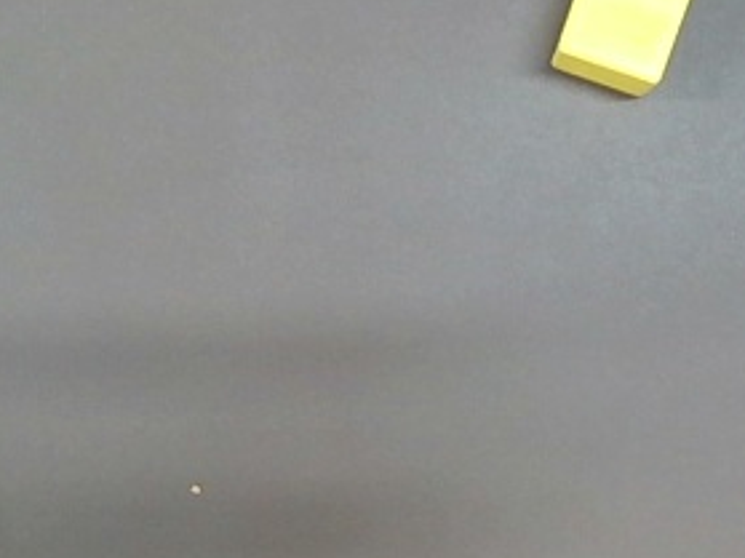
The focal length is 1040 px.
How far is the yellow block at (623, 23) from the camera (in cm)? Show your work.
Actual size ~ 5.0 cm
Edge pixels: (570, 4), (676, 42)
Size in the image = sqrt((676 - 570)**2 + (42 - 4)**2) = 113 px
Depth = focal length * actual size / size in the image = 1040 * 5.0 / 113 = 46.0 cm
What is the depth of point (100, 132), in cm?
52.1
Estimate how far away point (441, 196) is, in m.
0.522
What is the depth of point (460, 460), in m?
0.547
